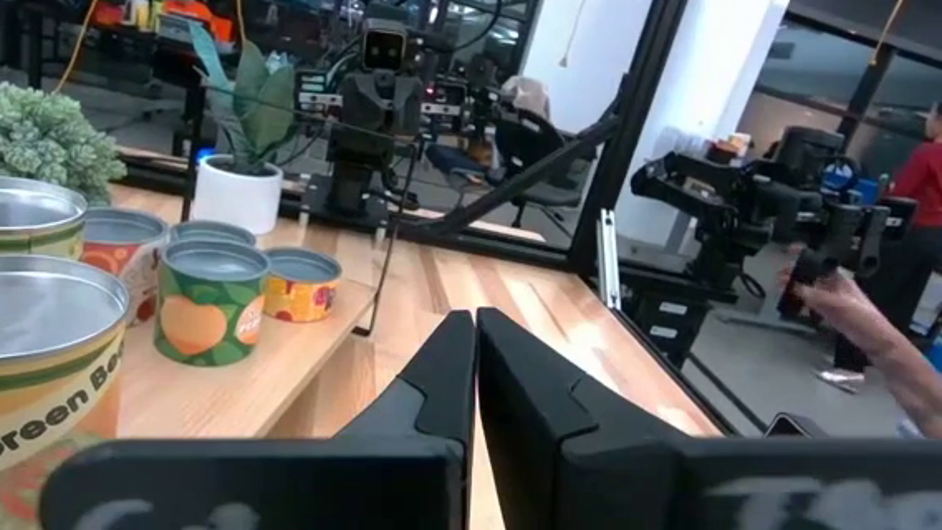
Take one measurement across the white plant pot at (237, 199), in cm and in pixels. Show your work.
Actual span ≈ 9.6 cm
Edge pixels: (196, 186), (279, 202)
Span in pixels = √((279 - 196)² + (202 - 186)²) = 85 px
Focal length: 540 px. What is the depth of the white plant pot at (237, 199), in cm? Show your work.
Depth = focal length · actual span / span in pixels = 540 · 9.6 / 85 = 61.0 cm
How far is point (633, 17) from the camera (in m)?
3.55
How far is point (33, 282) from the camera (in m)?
0.18
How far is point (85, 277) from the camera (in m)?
0.19
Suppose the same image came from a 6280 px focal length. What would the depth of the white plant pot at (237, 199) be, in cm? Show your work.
Depth = focal length · actual span / span in pixels = 6280 · 9.6 / 85 = 709.3 cm
